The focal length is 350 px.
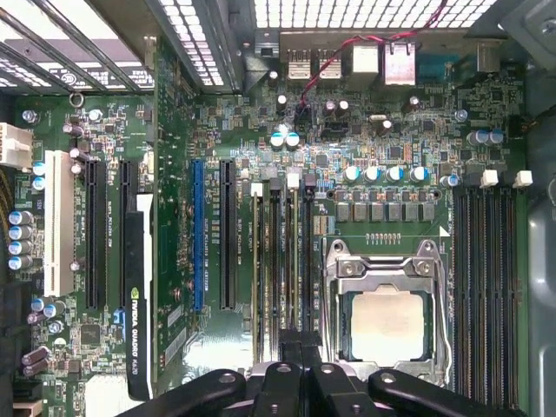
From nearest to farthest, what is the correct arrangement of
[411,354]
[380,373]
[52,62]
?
[380,373]
[52,62]
[411,354]

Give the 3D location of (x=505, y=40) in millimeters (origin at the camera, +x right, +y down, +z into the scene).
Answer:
(125, -95, 186)

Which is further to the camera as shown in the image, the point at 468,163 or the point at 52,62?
the point at 468,163

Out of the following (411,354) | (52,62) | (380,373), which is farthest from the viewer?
(411,354)

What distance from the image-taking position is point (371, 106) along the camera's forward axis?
21.5 centimetres

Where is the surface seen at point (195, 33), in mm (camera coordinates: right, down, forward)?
(-34, -76, 144)

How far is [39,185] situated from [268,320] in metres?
0.160

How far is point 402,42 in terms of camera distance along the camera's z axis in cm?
18.6

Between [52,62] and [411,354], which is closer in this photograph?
[52,62]

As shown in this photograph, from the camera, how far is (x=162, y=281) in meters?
0.150

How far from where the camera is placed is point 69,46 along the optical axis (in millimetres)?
160

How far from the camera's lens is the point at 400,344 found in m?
0.205

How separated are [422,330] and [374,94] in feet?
0.475

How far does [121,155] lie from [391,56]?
170mm

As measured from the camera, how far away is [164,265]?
151mm

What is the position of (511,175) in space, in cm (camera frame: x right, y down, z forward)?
(13.5, -2.2, 19.6)

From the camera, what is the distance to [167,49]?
153mm

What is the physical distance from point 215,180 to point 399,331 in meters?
0.144

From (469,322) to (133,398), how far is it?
0.633 feet

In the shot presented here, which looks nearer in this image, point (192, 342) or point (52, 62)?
point (52, 62)

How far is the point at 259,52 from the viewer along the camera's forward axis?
0.631ft

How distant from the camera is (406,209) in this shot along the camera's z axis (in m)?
0.209

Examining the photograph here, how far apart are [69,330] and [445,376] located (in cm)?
23.3
